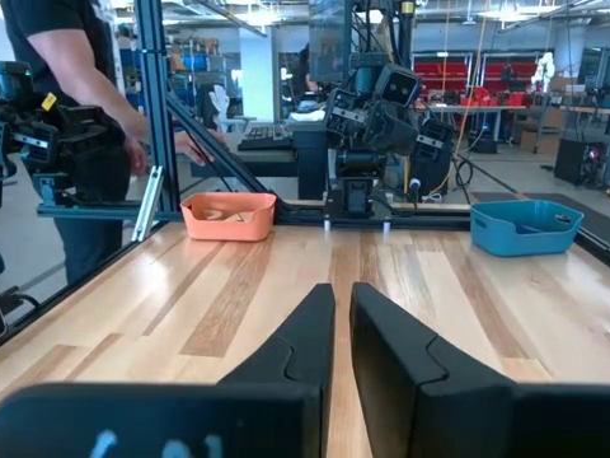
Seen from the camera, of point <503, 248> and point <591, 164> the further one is point <591, 164>.
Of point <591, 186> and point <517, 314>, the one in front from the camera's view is point <517, 314>.
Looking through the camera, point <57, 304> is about 50 centimeters away.
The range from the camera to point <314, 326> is 8 centimeters.
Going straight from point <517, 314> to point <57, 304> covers 55 centimeters.
